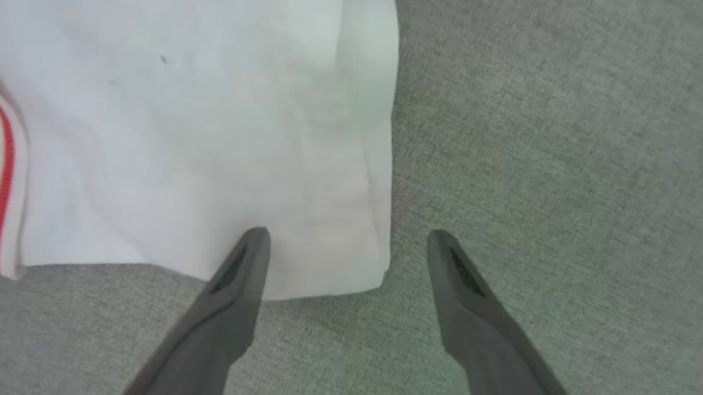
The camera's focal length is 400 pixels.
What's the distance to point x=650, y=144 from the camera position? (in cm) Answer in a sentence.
The distance from the camera to point x=650, y=144 is 12 cm.

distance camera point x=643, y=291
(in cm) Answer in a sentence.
In camera coordinates, point x=643, y=291 has a depth of 12 cm.

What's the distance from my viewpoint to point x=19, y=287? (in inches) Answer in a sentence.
The estimated depth of point x=19, y=287 from the camera is 5 in.

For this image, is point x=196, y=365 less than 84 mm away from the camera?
yep

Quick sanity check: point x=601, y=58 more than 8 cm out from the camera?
yep

